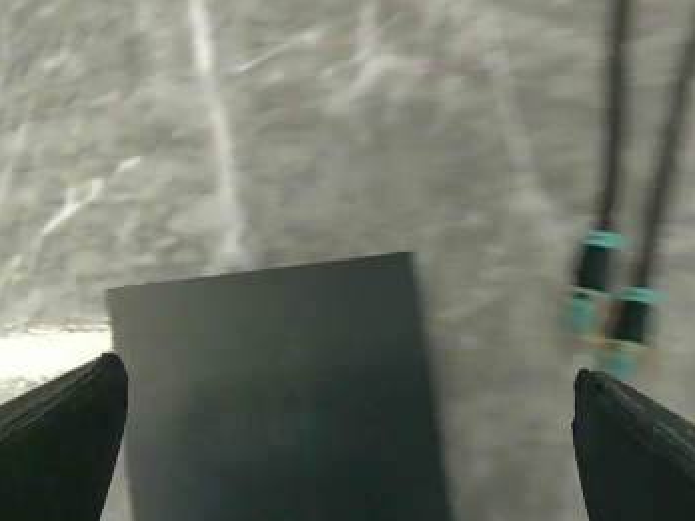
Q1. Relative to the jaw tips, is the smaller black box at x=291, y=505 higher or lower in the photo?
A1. lower

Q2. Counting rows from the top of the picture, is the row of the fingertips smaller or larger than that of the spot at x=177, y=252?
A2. larger

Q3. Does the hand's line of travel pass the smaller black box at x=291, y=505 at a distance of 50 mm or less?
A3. no

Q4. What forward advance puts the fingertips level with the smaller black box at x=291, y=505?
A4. 2.2 cm

